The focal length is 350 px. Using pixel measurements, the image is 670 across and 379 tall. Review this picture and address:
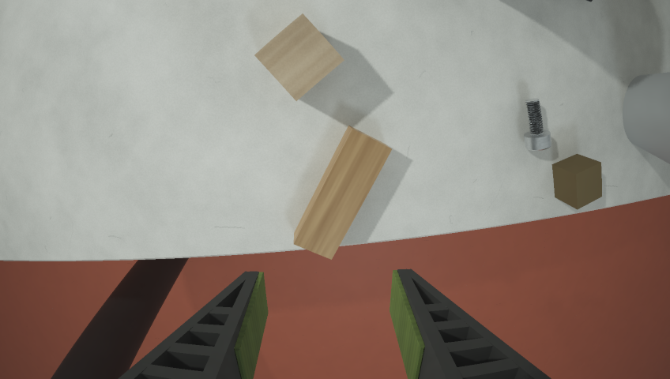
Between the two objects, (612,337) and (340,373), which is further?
(612,337)

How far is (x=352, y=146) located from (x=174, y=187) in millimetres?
112

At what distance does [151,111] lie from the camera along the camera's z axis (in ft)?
0.60

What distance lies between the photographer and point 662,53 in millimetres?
199

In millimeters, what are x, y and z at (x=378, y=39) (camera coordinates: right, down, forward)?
(25, -86, 185)

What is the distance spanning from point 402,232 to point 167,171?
0.15m

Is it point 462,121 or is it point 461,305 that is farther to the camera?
point 461,305

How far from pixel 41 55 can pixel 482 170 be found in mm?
309

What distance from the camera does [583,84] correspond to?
0.666 ft

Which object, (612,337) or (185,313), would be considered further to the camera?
(612,337)

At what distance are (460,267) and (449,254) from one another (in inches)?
2.50

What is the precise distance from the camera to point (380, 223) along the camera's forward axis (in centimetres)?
21.9

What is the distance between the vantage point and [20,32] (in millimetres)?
154

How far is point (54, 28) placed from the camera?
158 millimetres

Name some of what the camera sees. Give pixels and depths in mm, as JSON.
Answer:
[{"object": "bolt", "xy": [536, 130], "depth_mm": 197}, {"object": "block", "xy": [340, 193], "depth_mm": 194}]

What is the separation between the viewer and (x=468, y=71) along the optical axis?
7.67 inches

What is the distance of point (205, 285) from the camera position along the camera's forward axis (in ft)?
3.03

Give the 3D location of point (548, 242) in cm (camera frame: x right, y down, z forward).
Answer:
(71.4, 17.8, 100.0)
